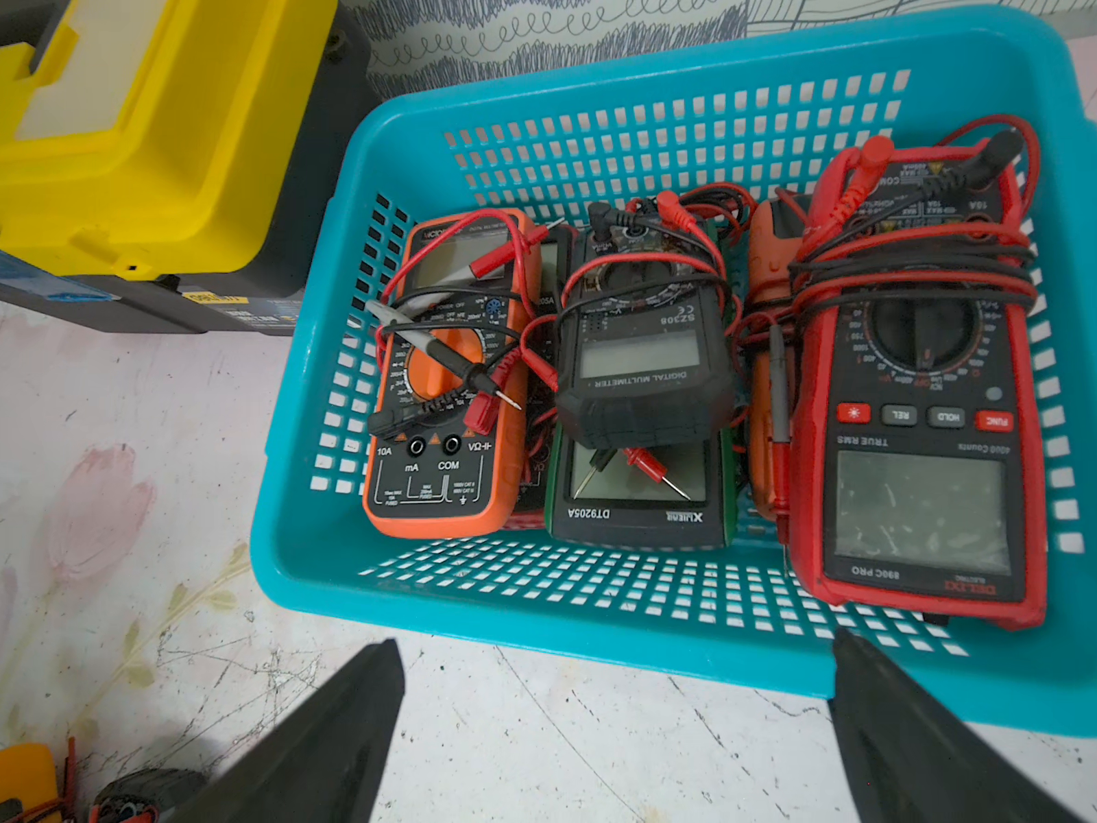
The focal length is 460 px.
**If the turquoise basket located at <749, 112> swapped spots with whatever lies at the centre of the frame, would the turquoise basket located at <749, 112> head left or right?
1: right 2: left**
2

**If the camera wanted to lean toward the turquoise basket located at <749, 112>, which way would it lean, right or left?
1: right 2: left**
1

